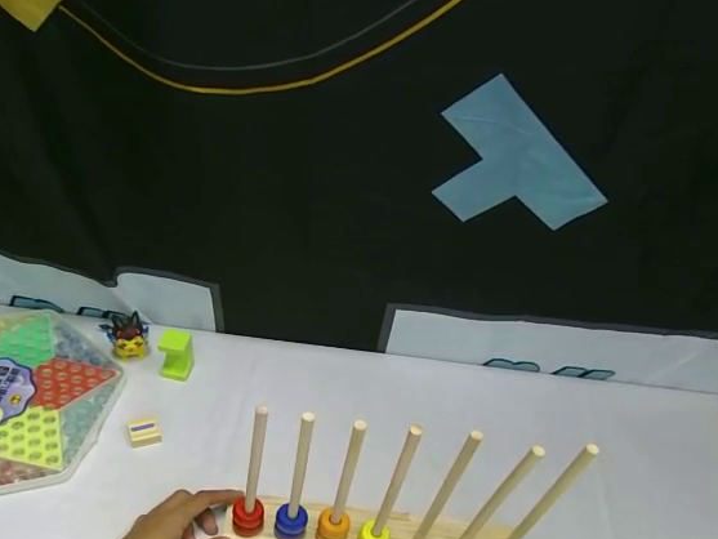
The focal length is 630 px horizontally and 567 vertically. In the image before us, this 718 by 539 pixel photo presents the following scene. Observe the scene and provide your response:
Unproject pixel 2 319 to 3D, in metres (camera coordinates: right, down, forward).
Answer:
(-0.425, 0.064, 0.704)

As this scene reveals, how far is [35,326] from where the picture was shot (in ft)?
2.28

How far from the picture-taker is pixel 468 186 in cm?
56.7

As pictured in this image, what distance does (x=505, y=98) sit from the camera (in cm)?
50.9

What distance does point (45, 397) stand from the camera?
2.021ft

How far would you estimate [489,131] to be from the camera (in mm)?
530

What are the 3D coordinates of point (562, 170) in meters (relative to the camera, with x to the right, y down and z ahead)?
(0.166, -0.089, 0.555)

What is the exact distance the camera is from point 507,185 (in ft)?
1.85

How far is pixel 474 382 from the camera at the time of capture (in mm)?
758

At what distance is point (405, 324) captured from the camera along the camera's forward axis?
2.407 feet

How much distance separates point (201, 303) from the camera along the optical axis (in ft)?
2.40

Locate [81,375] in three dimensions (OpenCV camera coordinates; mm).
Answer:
(-304, 129, 651)

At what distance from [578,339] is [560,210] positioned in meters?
0.21
